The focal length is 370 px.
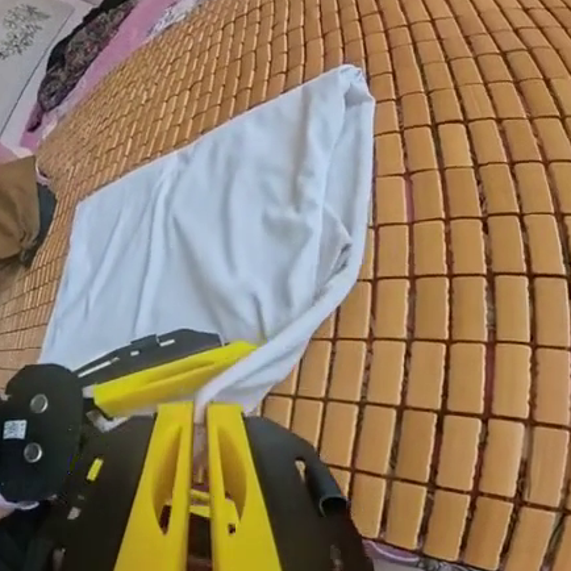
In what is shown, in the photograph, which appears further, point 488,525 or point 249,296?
point 249,296

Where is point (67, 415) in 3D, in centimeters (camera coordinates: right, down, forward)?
(-10.8, 6.0, 15.3)

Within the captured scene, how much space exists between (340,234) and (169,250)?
167 mm

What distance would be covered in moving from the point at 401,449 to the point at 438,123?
211 millimetres

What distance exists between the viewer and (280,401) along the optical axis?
22.6 cm

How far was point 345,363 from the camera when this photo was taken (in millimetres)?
215

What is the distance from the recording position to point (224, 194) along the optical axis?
31.4cm

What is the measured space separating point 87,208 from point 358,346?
0.432 meters

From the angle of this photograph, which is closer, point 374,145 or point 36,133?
point 374,145

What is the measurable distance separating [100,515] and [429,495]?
163 millimetres

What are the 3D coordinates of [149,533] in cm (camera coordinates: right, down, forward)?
(-2.6, 4.9, 5.8)

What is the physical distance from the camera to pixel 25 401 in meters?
0.157

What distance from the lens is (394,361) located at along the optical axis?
0.202 meters

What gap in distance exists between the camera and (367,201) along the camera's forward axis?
0.799 feet

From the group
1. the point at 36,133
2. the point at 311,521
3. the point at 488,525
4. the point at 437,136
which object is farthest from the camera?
the point at 36,133

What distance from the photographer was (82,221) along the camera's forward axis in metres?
0.470

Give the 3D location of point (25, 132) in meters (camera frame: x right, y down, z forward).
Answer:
(-0.891, -0.647, 1.132)

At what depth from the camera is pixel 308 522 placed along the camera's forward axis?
0.068 meters

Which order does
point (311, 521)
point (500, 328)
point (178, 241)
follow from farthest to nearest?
1. point (178, 241)
2. point (500, 328)
3. point (311, 521)

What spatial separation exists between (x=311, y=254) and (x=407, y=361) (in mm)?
90

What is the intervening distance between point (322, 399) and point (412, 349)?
0.059 meters

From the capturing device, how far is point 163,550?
0.055 meters

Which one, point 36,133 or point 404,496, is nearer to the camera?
point 404,496
